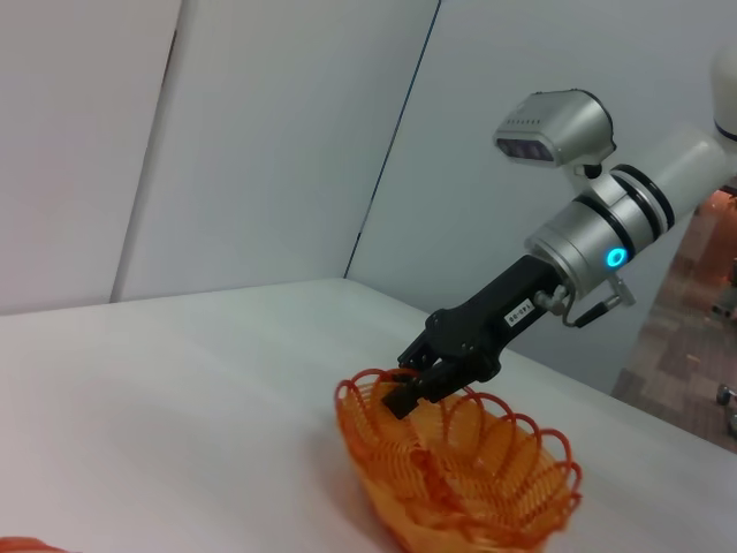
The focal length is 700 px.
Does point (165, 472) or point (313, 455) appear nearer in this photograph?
point (165, 472)

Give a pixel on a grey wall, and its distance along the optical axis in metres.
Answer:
(289, 138), 0.679 metres

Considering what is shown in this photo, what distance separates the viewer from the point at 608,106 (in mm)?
779

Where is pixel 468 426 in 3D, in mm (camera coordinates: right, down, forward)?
(70, 95, 456)

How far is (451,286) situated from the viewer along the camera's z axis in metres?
0.878

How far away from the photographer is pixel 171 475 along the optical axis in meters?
0.365

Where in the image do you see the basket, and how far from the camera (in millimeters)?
(461, 472), 429 millimeters

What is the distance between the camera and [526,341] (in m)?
0.862

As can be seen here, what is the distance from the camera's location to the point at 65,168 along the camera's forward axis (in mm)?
471

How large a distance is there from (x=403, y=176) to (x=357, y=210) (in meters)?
0.075

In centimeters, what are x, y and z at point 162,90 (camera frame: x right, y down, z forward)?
(-14.4, -13.9, 51.6)

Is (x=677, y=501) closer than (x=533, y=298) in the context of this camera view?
No

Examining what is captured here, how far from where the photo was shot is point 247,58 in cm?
58.0

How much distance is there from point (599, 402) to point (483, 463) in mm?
356

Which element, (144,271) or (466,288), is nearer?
(144,271)

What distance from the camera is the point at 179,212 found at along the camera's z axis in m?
0.585

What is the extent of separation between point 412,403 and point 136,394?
17.1 centimetres

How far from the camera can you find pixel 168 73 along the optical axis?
1.686 ft

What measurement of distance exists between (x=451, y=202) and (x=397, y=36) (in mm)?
206
